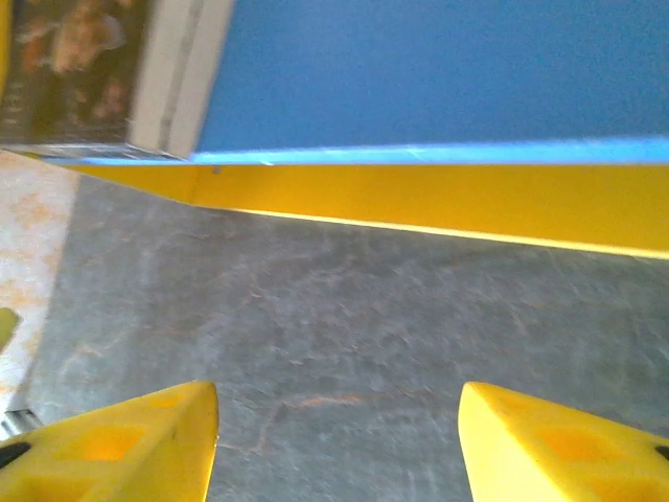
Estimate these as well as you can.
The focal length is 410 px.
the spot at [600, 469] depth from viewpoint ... 0.058 m
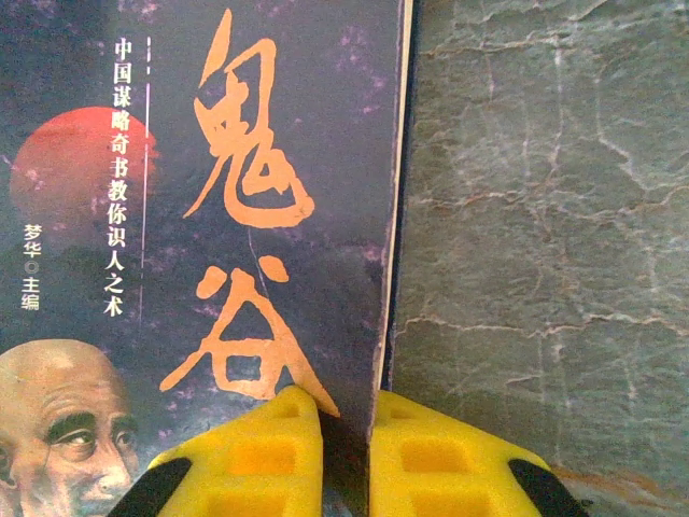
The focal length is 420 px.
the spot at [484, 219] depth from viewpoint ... 0.085 m
